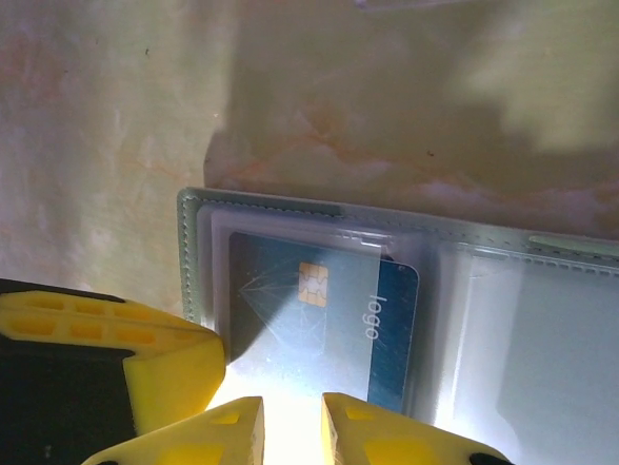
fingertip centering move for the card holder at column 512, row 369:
right by 2 in, then up by 0 in
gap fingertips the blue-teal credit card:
1 in
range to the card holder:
3 in
